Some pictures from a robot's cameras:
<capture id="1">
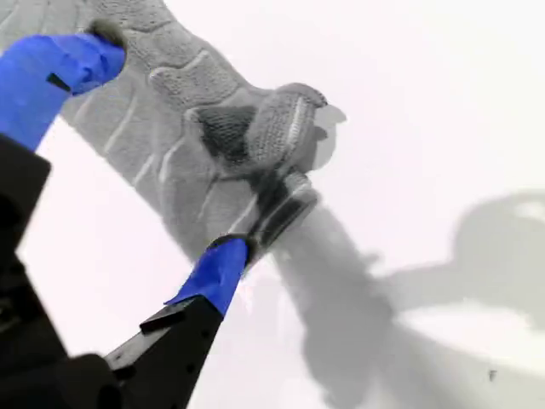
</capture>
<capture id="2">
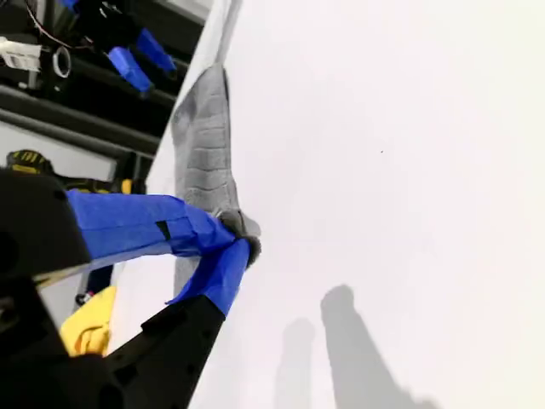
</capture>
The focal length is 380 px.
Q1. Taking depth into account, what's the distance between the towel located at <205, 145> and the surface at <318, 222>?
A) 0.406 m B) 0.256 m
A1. B

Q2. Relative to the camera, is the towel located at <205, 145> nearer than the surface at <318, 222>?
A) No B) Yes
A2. A

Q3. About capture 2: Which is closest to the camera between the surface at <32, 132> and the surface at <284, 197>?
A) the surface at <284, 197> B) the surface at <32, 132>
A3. A

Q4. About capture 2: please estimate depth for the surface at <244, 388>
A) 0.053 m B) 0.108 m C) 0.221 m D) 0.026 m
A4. C

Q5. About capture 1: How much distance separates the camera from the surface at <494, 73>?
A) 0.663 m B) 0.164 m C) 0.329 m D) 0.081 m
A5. B

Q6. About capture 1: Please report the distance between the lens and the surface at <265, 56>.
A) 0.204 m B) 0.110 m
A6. A

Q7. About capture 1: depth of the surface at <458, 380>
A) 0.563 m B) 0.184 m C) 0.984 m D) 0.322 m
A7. B

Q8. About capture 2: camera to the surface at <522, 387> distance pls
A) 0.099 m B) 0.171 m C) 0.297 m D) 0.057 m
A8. A

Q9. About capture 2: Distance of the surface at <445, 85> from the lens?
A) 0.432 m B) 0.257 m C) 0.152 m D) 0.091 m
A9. C

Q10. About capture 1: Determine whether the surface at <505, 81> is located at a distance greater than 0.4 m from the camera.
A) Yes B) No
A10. B

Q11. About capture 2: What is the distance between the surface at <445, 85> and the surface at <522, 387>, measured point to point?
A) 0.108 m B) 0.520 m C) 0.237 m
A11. A

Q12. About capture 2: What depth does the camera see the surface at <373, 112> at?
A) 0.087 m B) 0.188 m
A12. B

